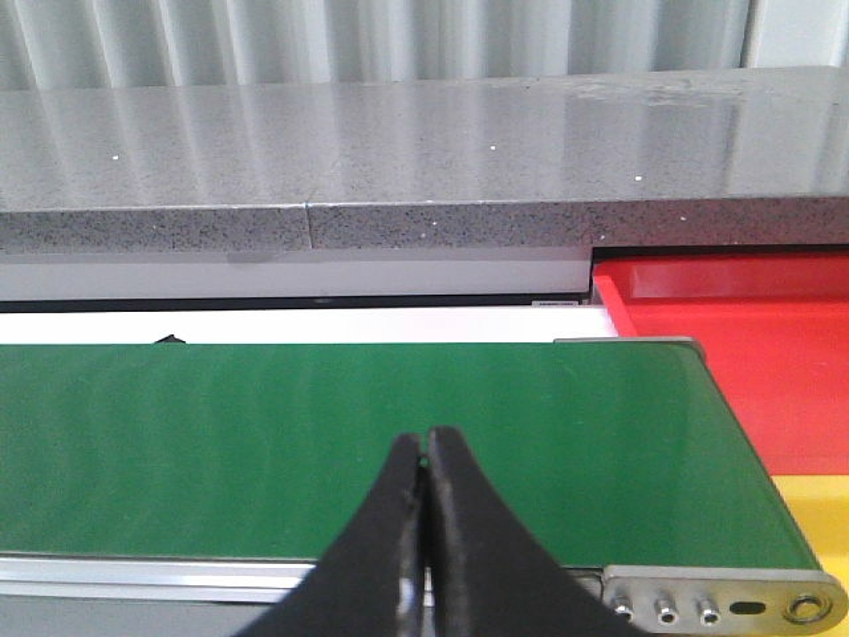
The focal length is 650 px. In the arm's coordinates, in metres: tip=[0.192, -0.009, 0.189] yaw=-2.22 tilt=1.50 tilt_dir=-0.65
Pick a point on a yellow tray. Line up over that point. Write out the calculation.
Yellow tray: at (820, 511)
Going straight down, the gripper lands: below the image
Error right in the image: about 0.176 m
Error up in the image: about 0.145 m
Image right, in the arm's axes = (cos(yaw), sin(yaw)) = (cos(-2.22), sin(-2.22)) = (-0.605, -0.797)
Image up, in the arm's axes = (-sin(yaw), cos(yaw)) = (0.797, -0.605)
Move = error right * image right + error up * image up = 0.176 * (-0.605, -0.797) + 0.145 * (0.797, -0.605) = (0.009, -0.228) m
Goal = tip + move = (0.192, -0.009) + (0.009, -0.228) = (0.201, -0.237) m
Distance to move = sqrt(0.009^2 + (-0.228)^2) = 0.228 m
Lined up before moving (within 0.02 m)? 0.228 >= 0.02, so no
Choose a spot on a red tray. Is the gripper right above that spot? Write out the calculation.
Red tray: at (743, 332)
Going straight down, the gripper lands: below the image
Error right in the image: about 0.232 m
Error up in the image: about 0.348 m
Image right, in the arm's axes = (cos(yaw), sin(yaw)) = (cos(-2.22), sin(-2.22)) = (-0.605, -0.797)
Image up, in the arm's axes = (-sin(yaw), cos(yaw)) = (0.797, -0.605)
Move = error right * image right + error up * image up = 0.232 * (-0.605, -0.797) + 0.348 * (0.797, -0.605) = (0.137, -0.395) m
Goal = tip + move = (0.192, -0.009) + (0.137, -0.395) = (0.329, -0.404) m
Distance to move = sqrt(0.137^2 + (-0.395)^2) = 0.418 m
Lined up (within 0.02 m)? 0.418 >= 0.02, so no
